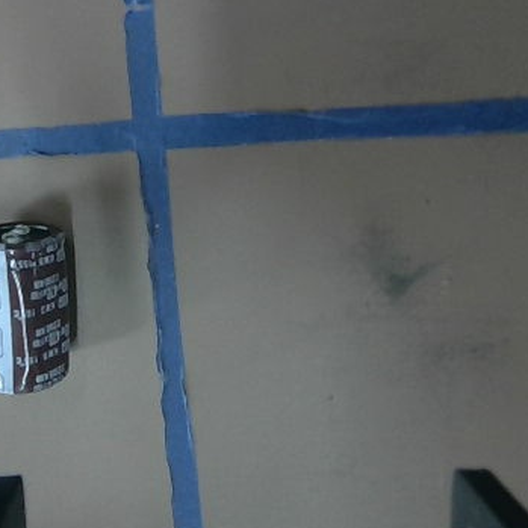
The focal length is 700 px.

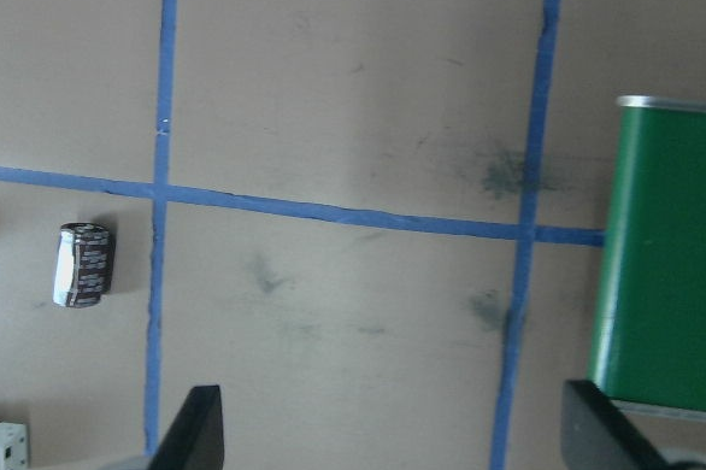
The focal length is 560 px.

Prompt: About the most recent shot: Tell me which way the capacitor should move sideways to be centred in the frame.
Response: right

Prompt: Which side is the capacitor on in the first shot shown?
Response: left

